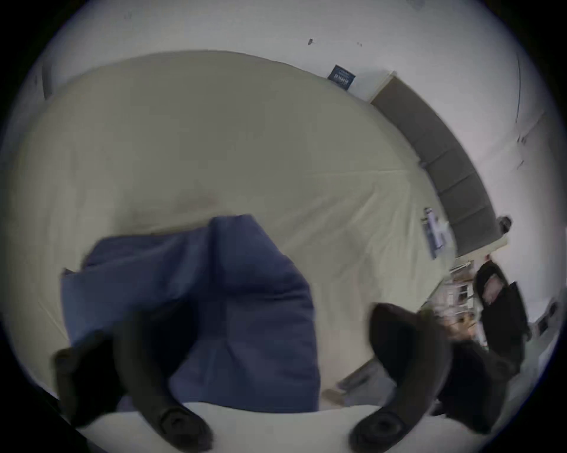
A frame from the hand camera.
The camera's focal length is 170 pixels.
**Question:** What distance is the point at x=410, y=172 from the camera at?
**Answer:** The point at x=410, y=172 is at a depth of 0.581 meters.

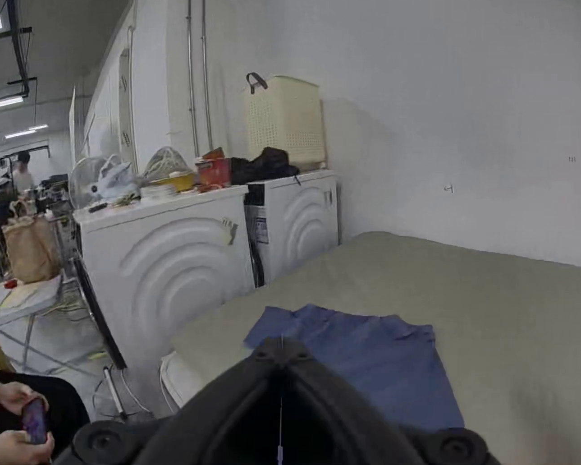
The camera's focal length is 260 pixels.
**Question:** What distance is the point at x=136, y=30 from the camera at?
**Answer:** The point at x=136, y=30 is at a depth of 1.579 meters.

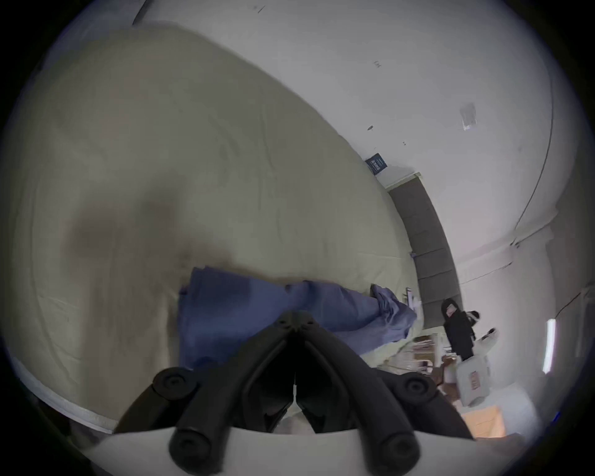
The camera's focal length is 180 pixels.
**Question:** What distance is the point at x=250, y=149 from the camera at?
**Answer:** The point at x=250, y=149 is at a depth of 0.244 meters.

